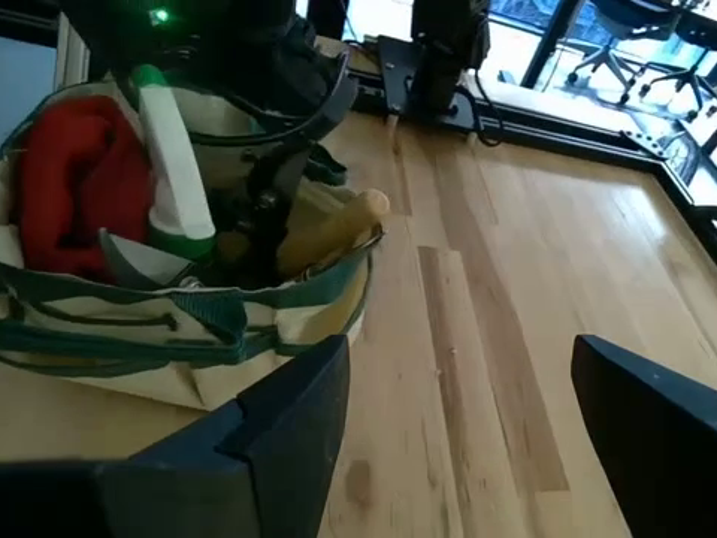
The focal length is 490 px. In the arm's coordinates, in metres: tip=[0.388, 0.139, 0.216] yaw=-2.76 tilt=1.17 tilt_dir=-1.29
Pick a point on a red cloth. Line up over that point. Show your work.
Red cloth: at (69, 165)
Spot straight below the gripper: below the picture
Gap right in the picture: about -0.156 m
Gap up in the picture: about 0.115 m
Picture right, in the arm's axes = (cos(yaw), sin(yaw)) = (cos(-2.76), sin(-2.76)) = (-0.928, -0.372)
Picture up, in the arm's axes = (-sin(yaw), cos(yaw)) = (0.372, -0.928)
Move = gap right * picture right + gap up * picture up = -0.156 * (-0.928, -0.372) + 0.115 * (0.372, -0.928) = (0.188, -0.049) m
Target = tip + move = (0.388, 0.139) + (0.188, -0.049) = (0.576, 0.090) m
Distance to move = sqrt(0.188^2 + (-0.049)^2) = 0.194 m
Lined up before moving (within 0.02 m)? 0.194 >= 0.02, so no
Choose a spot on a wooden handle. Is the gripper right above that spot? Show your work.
Wooden handle: at (329, 221)
Spot straight below the gripper: below the picture
Gap right in the picture: about -0.043 m
Gap up in the picture: about 0.135 m
Picture right, in the arm's axes = (cos(yaw), sin(yaw)) = (cos(-2.76), sin(-2.76)) = (-0.928, -0.372)
Picture up, in the arm's axes = (-sin(yaw), cos(yaw)) = (0.372, -0.928)
Move = gap right * picture right + gap up * picture up = -0.043 * (-0.928, -0.372) + 0.135 * (0.372, -0.928) = (0.090, -0.109) m
Target = tip + move = (0.388, 0.139) + (0.090, -0.109) = (0.478, 0.030) m
Distance to move = sqrt(0.090^2 + (-0.109)^2) = 0.141 m
Lined up (within 0.02 m)? 0.141 >= 0.02, so no
